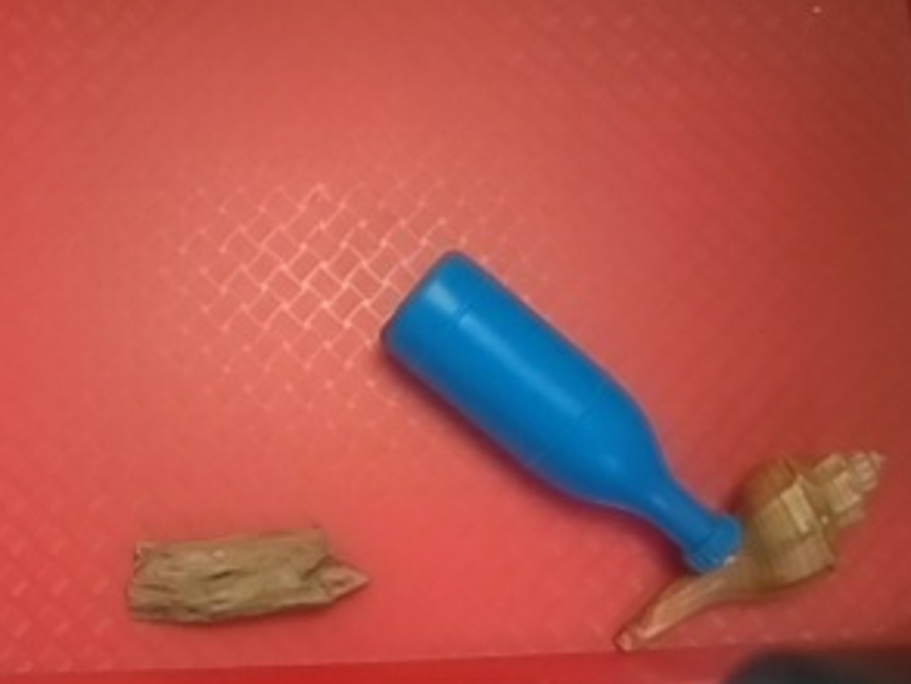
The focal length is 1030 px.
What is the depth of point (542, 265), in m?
0.307
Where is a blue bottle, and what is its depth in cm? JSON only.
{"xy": [461, 334], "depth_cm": 27.9}
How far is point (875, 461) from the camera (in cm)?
29.0
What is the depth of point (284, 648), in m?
0.296
